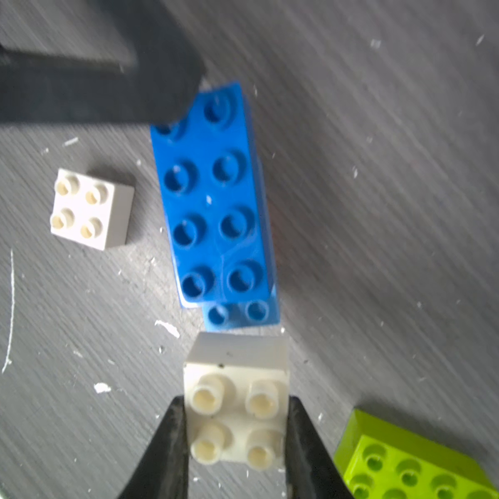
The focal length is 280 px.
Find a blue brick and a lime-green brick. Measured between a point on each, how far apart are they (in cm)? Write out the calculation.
Blue brick: at (230, 316), depth ≈ 10.2 cm
Lime-green brick: at (391, 465), depth ≈ 12.8 cm
Offset in the image plane ≈ 10.0 cm
Depth offset = 12.8 − 10.2 = 2.6 cm
Straight-line distance = √(offset in the image plane² + depth offset²) = √(10.0² + 2.6²) = 10.3 cm
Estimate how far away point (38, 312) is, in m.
0.173
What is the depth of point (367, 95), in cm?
12.8
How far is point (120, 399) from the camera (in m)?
0.171
